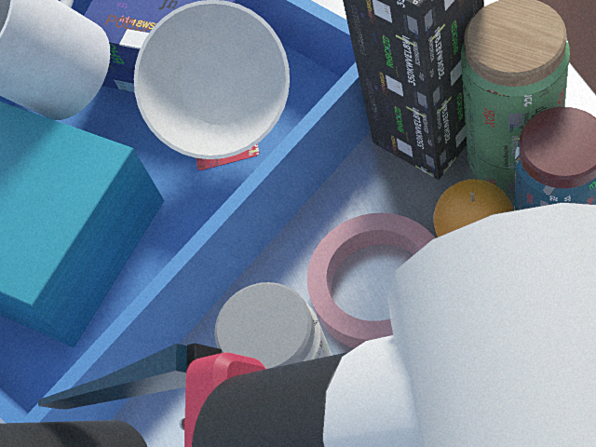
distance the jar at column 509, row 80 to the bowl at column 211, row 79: 25.7 cm
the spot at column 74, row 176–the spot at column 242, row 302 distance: 22.3 cm
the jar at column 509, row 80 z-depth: 66.0 cm
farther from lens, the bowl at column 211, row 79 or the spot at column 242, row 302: the bowl at column 211, row 79
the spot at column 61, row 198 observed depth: 75.7 cm
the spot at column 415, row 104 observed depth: 72.7 cm
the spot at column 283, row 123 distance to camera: 85.5 cm
